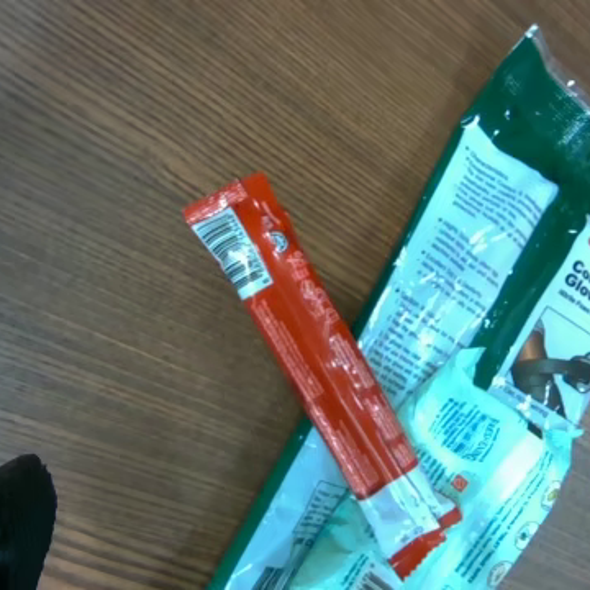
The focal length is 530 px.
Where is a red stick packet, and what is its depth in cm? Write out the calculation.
Pixel: (240, 223)
Edge pixels: (221, 191), (433, 547)
Span in pixels = sqrt((433 - 221)^2 + (547 - 191)^2) = 414 px
True span ≈ 15.1 cm
Distance from the camera = focal length * true span / span in pixels = 530 * 15.1 / 414 = 19.3 cm
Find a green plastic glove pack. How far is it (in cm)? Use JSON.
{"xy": [505, 302], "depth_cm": 23.0}
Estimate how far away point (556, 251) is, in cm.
23.5
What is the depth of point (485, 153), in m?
0.223
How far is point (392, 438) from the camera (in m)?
0.192
